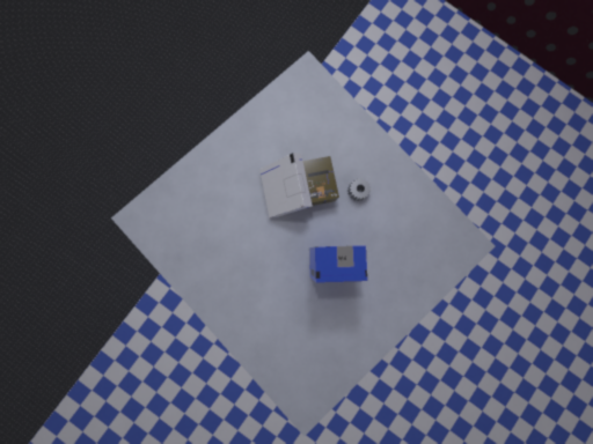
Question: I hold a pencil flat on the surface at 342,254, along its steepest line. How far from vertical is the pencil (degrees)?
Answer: roughly 90 degrees

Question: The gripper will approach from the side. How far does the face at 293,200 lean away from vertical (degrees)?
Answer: roughly 45 degrees

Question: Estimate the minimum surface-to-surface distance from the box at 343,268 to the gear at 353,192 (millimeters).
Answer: roughly 78 mm

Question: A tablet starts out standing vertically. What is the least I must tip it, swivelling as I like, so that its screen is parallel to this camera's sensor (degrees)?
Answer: roughly 84 degrees

